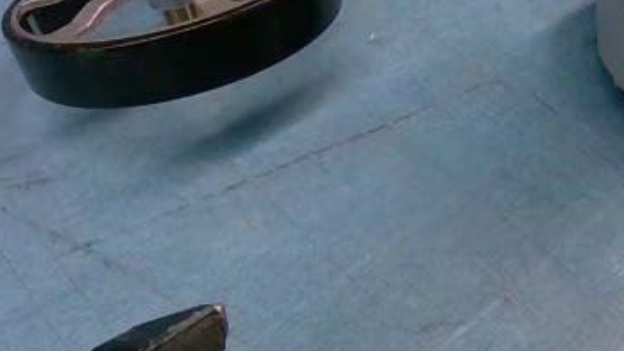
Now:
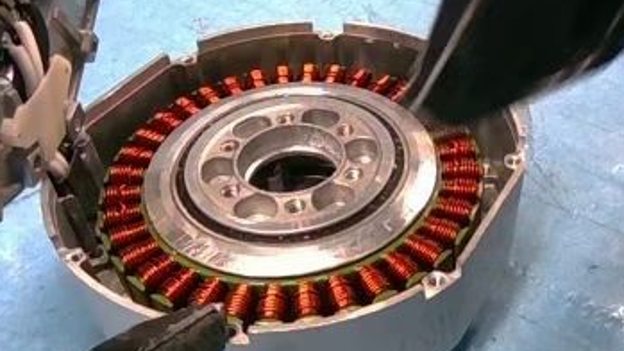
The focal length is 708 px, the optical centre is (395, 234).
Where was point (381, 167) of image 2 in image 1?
moved
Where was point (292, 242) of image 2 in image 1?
moved
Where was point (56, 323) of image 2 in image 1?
[427, 282]
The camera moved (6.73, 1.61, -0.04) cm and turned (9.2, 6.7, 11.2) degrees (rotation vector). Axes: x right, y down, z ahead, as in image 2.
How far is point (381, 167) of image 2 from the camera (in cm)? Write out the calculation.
Same point in image 1: it moved, so can't triangulate
Estimated depth ~ 13.8 cm
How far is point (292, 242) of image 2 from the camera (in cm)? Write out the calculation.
Same point in image 1: it moved, so can't triangulate
Estimated depth ~ 12.6 cm
